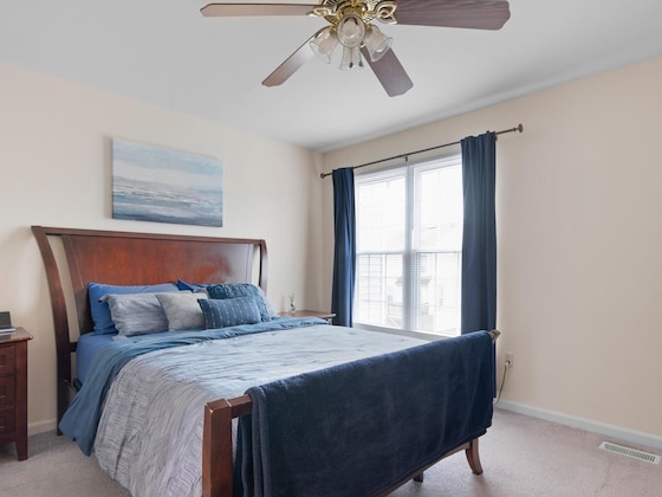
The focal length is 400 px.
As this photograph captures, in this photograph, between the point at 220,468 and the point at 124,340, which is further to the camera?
the point at 124,340

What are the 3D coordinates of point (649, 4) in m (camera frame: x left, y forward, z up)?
(-1.72, 2.20, 1.32)

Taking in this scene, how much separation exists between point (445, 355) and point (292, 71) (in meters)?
1.73

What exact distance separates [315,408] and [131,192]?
275cm

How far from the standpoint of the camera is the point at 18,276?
2809 mm

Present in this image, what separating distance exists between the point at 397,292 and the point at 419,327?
1.42 ft

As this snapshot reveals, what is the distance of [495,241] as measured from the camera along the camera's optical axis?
3.38m

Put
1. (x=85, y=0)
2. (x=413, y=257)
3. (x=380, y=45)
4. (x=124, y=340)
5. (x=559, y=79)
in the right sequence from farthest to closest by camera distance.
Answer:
(x=413, y=257)
(x=559, y=79)
(x=124, y=340)
(x=85, y=0)
(x=380, y=45)

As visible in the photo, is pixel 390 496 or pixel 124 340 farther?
pixel 124 340

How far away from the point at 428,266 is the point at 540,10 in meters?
2.29

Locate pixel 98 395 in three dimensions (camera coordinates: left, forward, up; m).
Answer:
(1.31, 2.19, -0.83)

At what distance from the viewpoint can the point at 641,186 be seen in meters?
2.78

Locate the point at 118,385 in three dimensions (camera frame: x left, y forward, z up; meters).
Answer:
(1.14, 2.08, -0.73)

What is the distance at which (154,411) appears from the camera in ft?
5.76

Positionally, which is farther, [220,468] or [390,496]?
[390,496]

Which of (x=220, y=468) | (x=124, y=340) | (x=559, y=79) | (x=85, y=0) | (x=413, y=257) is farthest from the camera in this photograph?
(x=413, y=257)

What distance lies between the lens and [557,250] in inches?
123

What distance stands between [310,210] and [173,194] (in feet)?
5.74

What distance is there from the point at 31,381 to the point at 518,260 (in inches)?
153

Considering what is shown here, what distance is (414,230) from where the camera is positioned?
409 cm

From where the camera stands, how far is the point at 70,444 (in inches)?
104

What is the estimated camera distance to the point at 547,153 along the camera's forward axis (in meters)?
3.21

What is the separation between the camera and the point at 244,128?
13.5 feet
